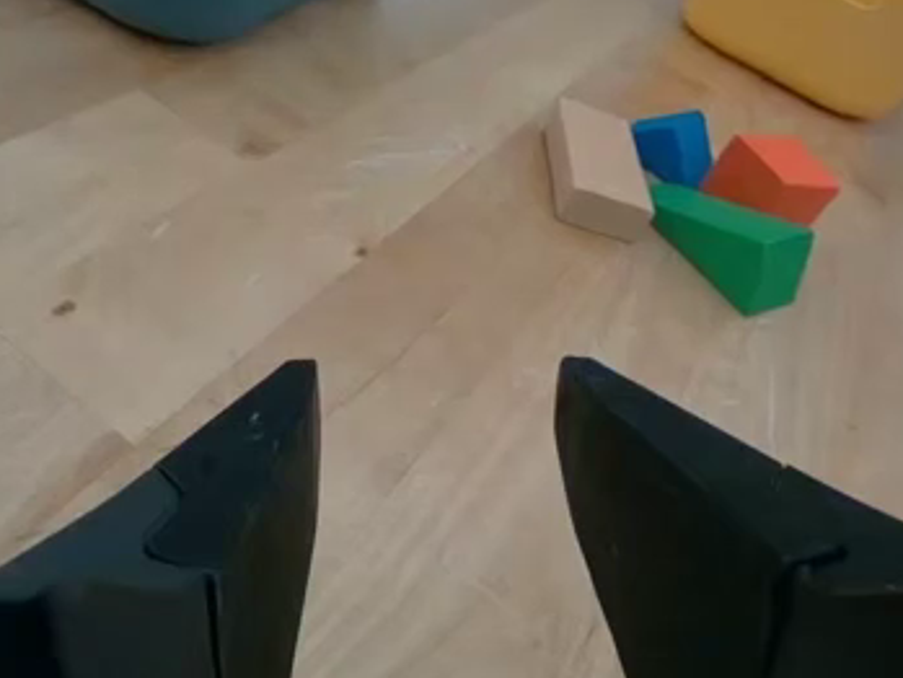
[request] In the camera image, if the gripper moves a little to the right, is it moving away from or toward the red-orange block near (769, 174)?
[reply] toward
[request] Which side edge, left or right, would the red-orange block near (769, 174) leave the frame through if it took the longest horizontal path out?
[reply] left
[request] Does the blue block near (671, 138) come after or before the image centre in a right-to-left scan?
[reply] before
[request] Which way should the camera pan to bring the blue block near (671, 138) to the centre of the view, right or left?
[reply] right
